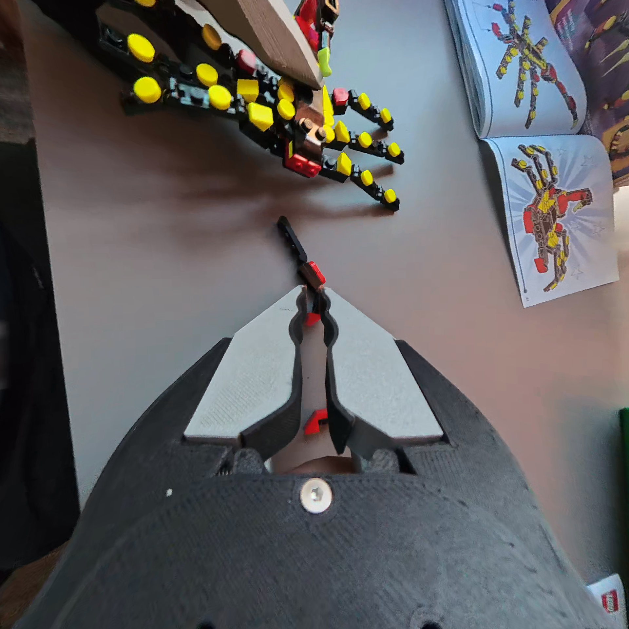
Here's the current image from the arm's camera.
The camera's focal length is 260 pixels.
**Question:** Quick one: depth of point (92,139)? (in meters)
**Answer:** about 0.141 m

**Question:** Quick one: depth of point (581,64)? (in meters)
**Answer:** about 0.211 m

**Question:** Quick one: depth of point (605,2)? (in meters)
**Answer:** about 0.191 m

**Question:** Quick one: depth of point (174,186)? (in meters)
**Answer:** about 0.149 m

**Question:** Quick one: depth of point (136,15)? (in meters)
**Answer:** about 0.106 m

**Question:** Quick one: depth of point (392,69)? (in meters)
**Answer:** about 0.189 m

